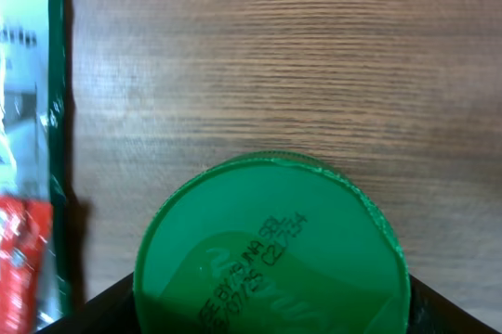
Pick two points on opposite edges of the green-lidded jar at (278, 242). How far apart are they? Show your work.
Physical size: about 5.6 cm
Edge pixels: (142, 242), (397, 242)
Size in pixels = 397 - 142 = 255 px
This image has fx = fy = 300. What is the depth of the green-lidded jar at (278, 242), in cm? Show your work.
Distance from the camera = focal length * physical size / size in pixels = 300 * 5.6 / 255 = 6.6 cm
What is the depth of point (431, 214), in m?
0.148
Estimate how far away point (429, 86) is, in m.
0.144
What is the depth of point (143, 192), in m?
0.157
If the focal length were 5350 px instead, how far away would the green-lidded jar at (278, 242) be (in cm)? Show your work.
Distance from the camera = focal length * physical size / size in pixels = 5350 * 5.6 / 255 = 117.5 cm
